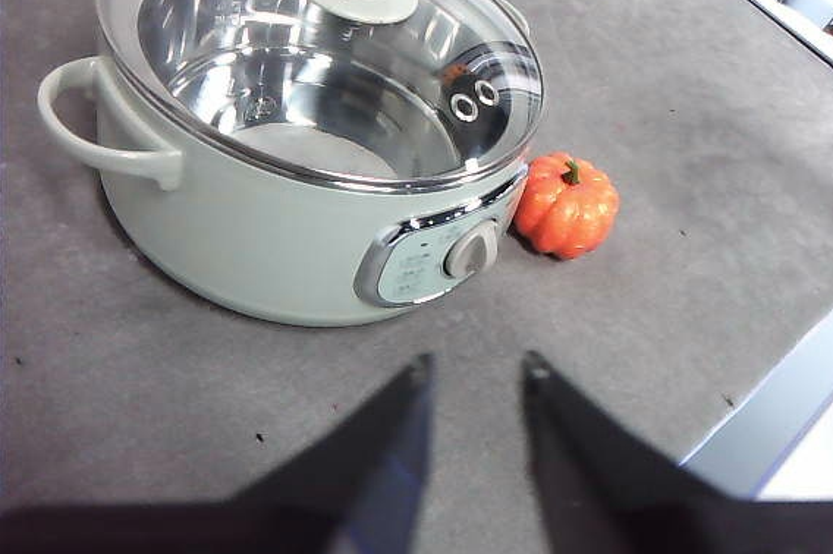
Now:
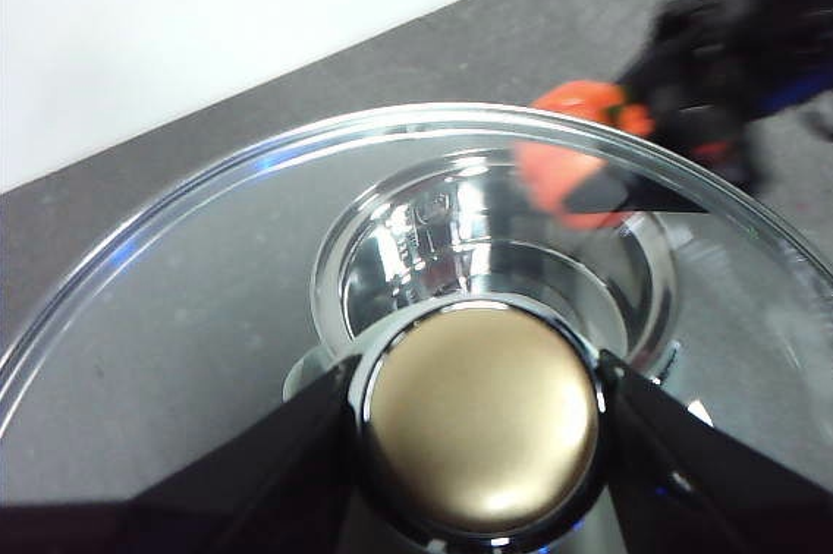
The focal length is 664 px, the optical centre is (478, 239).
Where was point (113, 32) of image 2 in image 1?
out of view
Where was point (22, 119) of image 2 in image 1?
out of view
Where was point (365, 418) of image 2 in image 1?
moved
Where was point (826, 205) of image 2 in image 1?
[639, 129]
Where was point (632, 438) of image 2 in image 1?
on the gripper
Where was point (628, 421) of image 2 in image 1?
on the gripper
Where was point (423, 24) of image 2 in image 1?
out of view
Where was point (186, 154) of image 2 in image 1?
out of view
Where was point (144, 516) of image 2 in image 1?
on the gripper
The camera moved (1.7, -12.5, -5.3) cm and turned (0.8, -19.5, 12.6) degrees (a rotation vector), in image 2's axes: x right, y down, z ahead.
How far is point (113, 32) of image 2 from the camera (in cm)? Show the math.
In image 1: out of view, so can't triangulate
Estimated depth ~ 69.6 cm
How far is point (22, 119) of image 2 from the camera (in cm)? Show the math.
In image 1: out of view, so can't triangulate
Estimated depth ~ 68.9 cm
